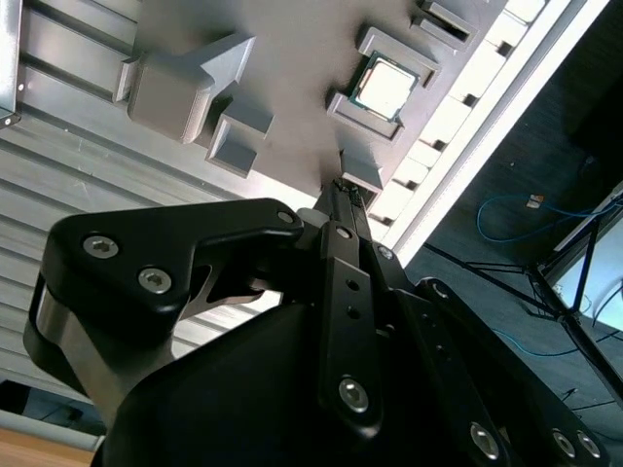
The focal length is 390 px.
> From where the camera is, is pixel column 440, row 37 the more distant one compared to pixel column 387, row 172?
No
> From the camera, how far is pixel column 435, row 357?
About 81 millimetres from the camera.
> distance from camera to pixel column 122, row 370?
Its depth is about 68 millimetres.
